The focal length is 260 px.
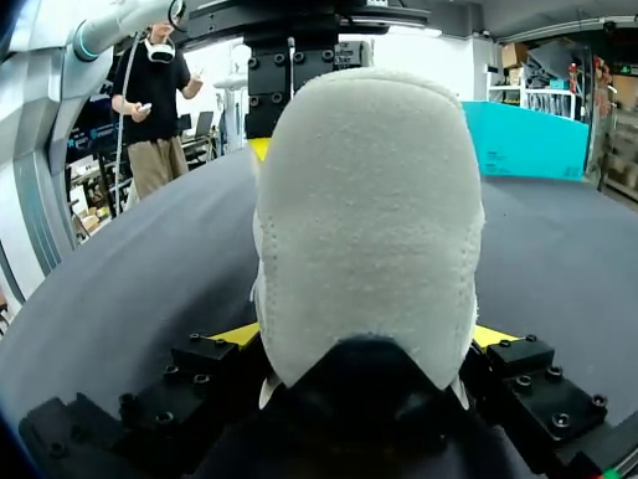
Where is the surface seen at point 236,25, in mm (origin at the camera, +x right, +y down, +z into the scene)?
(-45, -100, 89)

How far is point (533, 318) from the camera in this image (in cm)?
11.5

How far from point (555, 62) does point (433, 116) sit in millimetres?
3713

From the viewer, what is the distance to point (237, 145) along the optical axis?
7.260 feet

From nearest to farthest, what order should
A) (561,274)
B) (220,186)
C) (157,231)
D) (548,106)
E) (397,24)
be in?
(397,24), (561,274), (157,231), (220,186), (548,106)

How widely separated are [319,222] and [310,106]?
3.0 centimetres

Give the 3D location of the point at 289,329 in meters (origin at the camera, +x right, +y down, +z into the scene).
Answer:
(-0.008, 0.024, 0.066)

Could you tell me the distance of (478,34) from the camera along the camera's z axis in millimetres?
3124

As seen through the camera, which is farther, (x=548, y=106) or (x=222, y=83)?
(x=548, y=106)

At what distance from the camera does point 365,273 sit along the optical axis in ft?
0.195

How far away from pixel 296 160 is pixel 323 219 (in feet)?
0.054

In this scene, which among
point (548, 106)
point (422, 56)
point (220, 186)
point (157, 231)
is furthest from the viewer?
point (422, 56)

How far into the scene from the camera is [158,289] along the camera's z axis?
18.6cm

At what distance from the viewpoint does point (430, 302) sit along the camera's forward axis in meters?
0.059

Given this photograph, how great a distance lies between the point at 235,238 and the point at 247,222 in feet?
0.125

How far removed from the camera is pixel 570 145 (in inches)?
12.42

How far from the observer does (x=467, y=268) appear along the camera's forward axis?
0.196 ft

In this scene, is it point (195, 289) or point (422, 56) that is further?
point (422, 56)

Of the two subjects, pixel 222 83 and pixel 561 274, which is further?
pixel 222 83

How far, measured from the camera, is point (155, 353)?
0.128 m

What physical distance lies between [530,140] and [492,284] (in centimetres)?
38.1

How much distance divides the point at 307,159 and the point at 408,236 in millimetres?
31

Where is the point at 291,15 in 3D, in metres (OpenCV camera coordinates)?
(-0.018, -0.100, 0.086)
